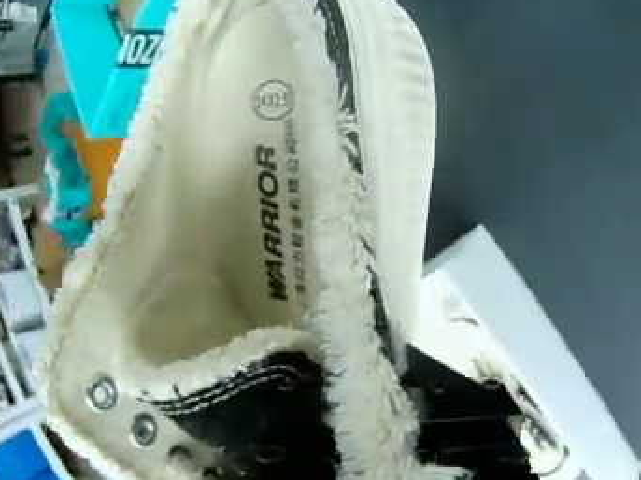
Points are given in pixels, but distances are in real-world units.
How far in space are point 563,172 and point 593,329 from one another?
0.164m

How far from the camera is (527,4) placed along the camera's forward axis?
11.25 inches

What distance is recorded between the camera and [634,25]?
0.764 feet

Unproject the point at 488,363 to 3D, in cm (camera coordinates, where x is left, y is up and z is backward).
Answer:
(-16.7, -13.0, -36.5)

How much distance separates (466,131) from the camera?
35.4 centimetres

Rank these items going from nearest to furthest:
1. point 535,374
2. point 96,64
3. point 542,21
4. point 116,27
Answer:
point 535,374 → point 542,21 → point 96,64 → point 116,27

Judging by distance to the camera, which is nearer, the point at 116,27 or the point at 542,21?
the point at 542,21

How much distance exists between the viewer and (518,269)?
354mm

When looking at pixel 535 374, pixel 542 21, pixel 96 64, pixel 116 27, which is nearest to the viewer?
pixel 535 374

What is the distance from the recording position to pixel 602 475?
8.94 inches

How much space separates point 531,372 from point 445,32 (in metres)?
0.321

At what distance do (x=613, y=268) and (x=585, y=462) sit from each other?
0.186 meters

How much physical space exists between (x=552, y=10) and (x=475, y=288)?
0.269 m

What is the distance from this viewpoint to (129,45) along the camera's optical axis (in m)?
0.385

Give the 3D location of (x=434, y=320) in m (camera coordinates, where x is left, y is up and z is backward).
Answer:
(-0.116, -0.085, -0.394)

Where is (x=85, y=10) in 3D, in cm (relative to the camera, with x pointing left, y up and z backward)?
(50.0, 43.6, -59.3)

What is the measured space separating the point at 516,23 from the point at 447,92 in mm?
100

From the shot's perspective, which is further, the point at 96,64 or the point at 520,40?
the point at 96,64

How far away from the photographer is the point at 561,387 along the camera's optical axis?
26.9cm

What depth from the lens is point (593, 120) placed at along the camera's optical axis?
0.925 feet

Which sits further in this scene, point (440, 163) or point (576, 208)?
point (440, 163)

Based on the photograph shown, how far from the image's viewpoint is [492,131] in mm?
339

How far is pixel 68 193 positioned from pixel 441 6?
148.1 cm
